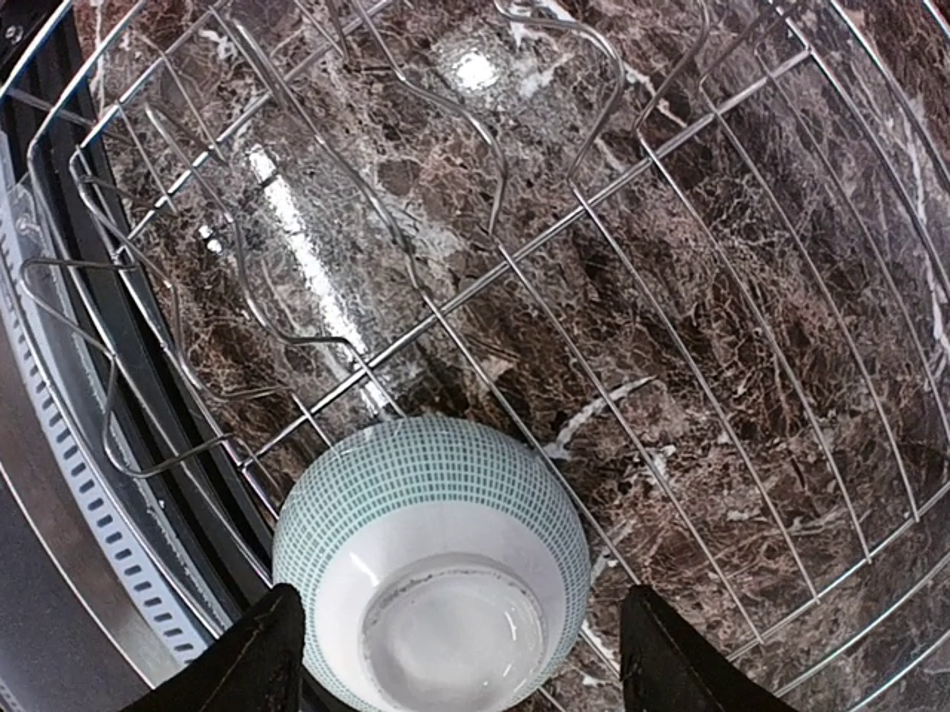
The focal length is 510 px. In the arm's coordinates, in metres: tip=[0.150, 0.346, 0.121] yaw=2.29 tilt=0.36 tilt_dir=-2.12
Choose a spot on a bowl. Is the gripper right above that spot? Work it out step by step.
Bowl: pixel (431, 545)
Going straight down, the gripper lands at: (473, 566)
Error right in the picture ≈ -0.011 m
Error up in the picture ≈ 0.001 m
Picture right, in the arm's axes = (cos(yaw), sin(yaw)) = (cos(2.29), sin(2.29)) = (-0.659, 0.752)
Picture up, in the arm's axes = (-sin(yaw), cos(yaw)) = (-0.752, -0.659)
Move = error right × picture right + error up × picture up = -0.011 × (-0.659, 0.752) + 0.001 × (-0.752, -0.659) = (0.006, -0.009) m
Target = tip + move = (0.150, 0.346) + (0.006, -0.009) = (0.156, 0.337) m
Distance to move = √(0.006² + (-0.009)²) = 0.011 m
Lined up (within 0.02 m)? 0.011 < 0.02, so yes
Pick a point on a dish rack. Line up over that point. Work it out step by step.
Dish rack: pixel (780, 40)
Going straight down, the gripper lands at: (473, 566)
Error right in the picture ≈ 0.128 m
Error up in the picture ≈ 0.180 m
Picture right, in the arm's axes = (cos(yaw), sin(yaw)) = (cos(2.29), sin(2.29)) = (-0.659, 0.752)
Picture up, in the arm's axes = (-sin(yaw), cos(yaw)) = (-0.752, -0.659)
Move = error right × picture right + error up × picture up = 0.128 × (-0.659, 0.752) + 0.180 × (-0.752, -0.659) = (-0.220, -0.022) m
Target = tip + move = (0.150, 0.346) + (-0.220, -0.022) = (-0.070, 0.324) m
Distance to move = √((-0.220)² + (-0.022)²) = 0.221 m
Lined up before moving (within 0.02 m)? 0.221 ≥ 0.02, so no
